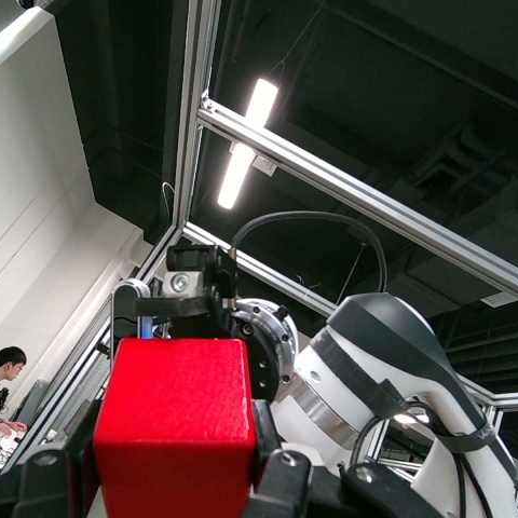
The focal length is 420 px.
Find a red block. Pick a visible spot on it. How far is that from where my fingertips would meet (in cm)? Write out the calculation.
Where the fingertips would meet: pixel (179, 421), depth ~ 16.4 cm
Red block: pixel (174, 434), depth ~ 11.6 cm
Forward = object depth - fingertip depth = 11.6 - 16.4 = -4.8 cm
Right of the fingertips ~ 0.2 cm
Down from the fingertips ~ -1.5 cm
Distance = sqrt(forward**2 + right**2 + down**2) = sqrt((-4.8)**2 + 0.2**2 + (-1.5)**2) = 5.0 cm
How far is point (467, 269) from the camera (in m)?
0.828
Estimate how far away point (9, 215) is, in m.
3.893
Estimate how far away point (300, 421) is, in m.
0.406
